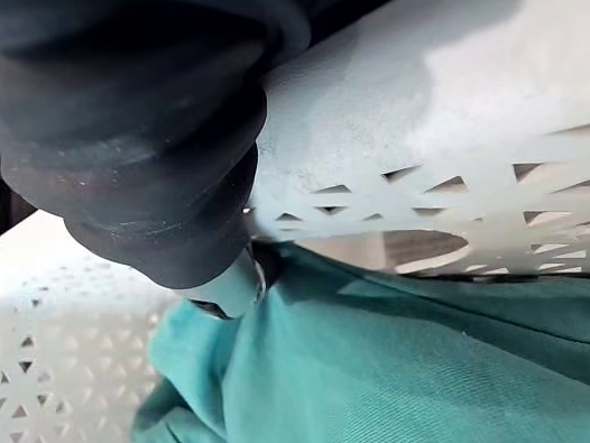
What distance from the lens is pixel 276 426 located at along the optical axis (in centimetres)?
11.7

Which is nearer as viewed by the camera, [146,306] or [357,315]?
[357,315]

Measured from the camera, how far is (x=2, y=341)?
0.145 meters

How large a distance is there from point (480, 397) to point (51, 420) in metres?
0.181

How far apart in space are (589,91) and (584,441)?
81 mm

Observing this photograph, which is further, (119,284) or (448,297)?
(119,284)

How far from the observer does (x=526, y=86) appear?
2.05 inches

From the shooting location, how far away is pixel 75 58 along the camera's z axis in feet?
0.122

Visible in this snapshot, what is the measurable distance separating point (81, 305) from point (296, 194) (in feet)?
0.475

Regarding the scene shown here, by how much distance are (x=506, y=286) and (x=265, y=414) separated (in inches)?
3.67

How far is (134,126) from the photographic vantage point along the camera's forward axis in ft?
0.141

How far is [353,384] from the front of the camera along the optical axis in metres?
0.099

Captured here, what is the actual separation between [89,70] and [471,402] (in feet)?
0.342

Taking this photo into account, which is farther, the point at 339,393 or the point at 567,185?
the point at 339,393

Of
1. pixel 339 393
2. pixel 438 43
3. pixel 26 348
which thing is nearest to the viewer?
pixel 438 43

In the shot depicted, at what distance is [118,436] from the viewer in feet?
0.557

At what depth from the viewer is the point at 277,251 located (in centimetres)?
11.9

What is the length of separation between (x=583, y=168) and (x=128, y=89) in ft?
0.251

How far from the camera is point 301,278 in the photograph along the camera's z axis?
0.121 meters

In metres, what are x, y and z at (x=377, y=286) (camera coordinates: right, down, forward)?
(0.028, 0.022, 0.117)

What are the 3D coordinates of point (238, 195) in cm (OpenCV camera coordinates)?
(-1.0, -0.5, 6.3)

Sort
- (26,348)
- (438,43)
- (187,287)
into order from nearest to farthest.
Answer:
(438,43) < (187,287) < (26,348)

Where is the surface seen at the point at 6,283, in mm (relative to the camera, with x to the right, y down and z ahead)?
(-126, 27, 144)
